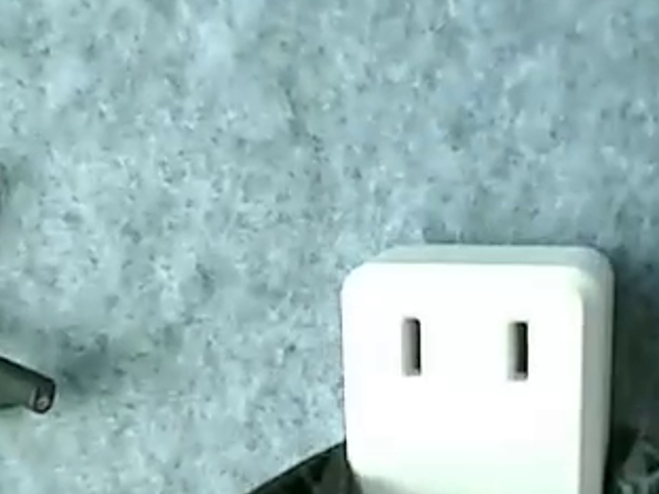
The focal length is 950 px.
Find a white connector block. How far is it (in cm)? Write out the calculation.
Pixel: (478, 347)
Opposite edges: (350, 467), (602, 472)
Size in the image = √((602 − 350)² + (472 − 467)²) = 252 px
Physical size ≈ 3.0 cm
Distance = focal length × physical size ÷ size in the image = 950 × 3.0 ÷ 252 = 11.3 cm
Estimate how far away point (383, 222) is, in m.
0.125
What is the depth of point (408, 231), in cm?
12.4
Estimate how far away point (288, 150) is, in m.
0.127
